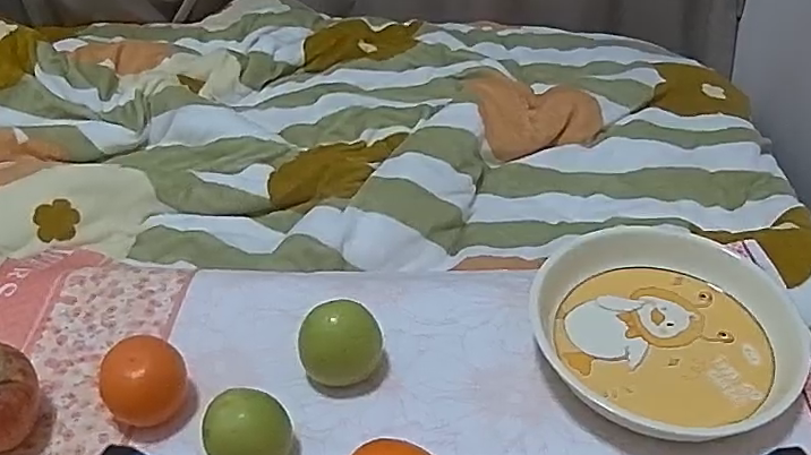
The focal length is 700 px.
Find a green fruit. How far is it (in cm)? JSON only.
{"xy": [338, 337], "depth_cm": 41.9}
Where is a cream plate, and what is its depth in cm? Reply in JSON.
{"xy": [659, 327], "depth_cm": 48.7}
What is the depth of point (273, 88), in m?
1.20
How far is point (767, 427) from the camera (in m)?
0.42
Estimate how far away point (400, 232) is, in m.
0.81
